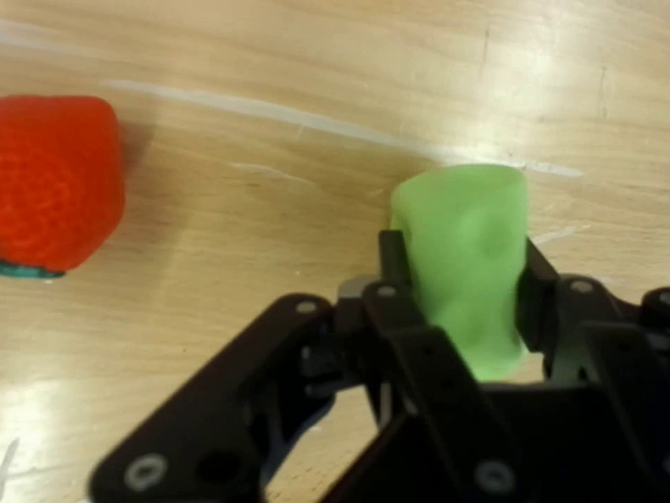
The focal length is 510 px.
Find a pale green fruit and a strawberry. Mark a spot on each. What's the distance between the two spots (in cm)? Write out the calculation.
Pale green fruit: at (467, 217), depth ≈ 14.1 cm
Strawberry: at (36, 175), depth ≈ 11.7 cm
Offset in the image plane ≈ 10.2 cm
Depth offset = 14.1 - 11.7 = 2.4 cm
Total distance = √(offset in the image plane² + depth offset²) = √(10.2² + 2.4²) = 10.5 cm
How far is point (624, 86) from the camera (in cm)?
20.4
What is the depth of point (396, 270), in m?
0.141
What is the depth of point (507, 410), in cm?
8.9
